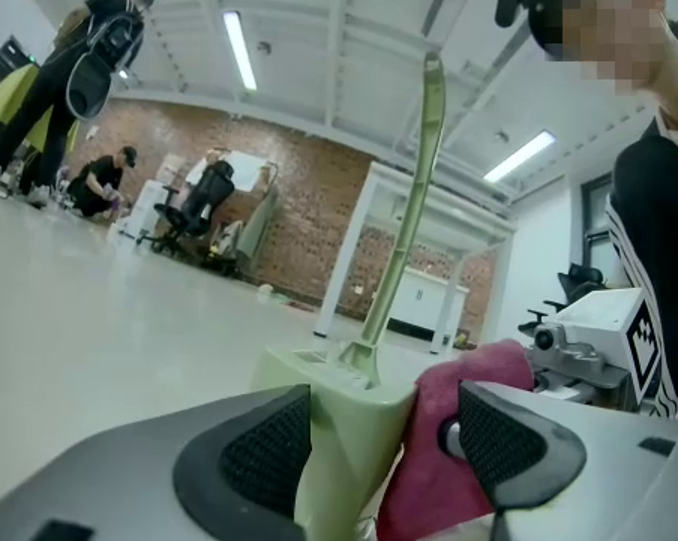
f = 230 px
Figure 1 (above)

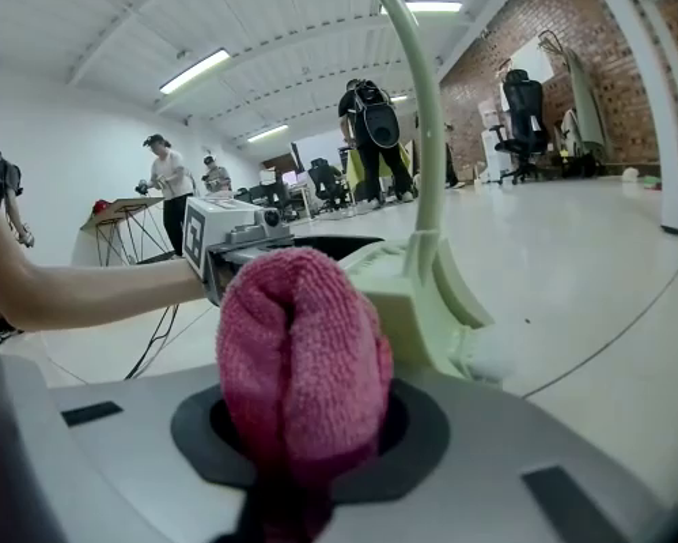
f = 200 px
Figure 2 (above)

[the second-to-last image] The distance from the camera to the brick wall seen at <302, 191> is 3.21 metres.
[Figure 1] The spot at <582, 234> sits 1.87 metres from the camera.
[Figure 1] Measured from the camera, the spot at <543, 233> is 2.38 metres away.
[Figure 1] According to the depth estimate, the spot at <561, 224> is 2.08 metres from the camera.
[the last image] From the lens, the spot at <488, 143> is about 2.59 metres away.
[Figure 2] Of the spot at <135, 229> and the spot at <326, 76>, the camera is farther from the spot at <326, 76>.
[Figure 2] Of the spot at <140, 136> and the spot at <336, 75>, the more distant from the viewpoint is the spot at <336, 75>.
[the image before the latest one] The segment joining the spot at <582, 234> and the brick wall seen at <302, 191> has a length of 3.94 metres.
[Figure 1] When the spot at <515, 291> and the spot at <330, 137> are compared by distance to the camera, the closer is the spot at <515, 291>.
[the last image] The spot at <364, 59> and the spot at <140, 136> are 4.45 metres apart.
